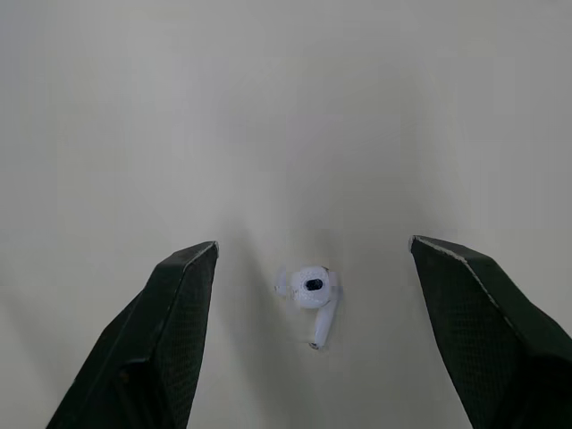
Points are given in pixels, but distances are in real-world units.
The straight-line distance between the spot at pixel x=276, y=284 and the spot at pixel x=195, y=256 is 1.9 in.
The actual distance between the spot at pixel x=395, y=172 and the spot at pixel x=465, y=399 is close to 2.9 in.
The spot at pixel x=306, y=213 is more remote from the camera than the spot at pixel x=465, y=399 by 2.1 in.
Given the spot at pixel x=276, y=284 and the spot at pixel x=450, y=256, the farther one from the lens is the spot at pixel x=276, y=284.
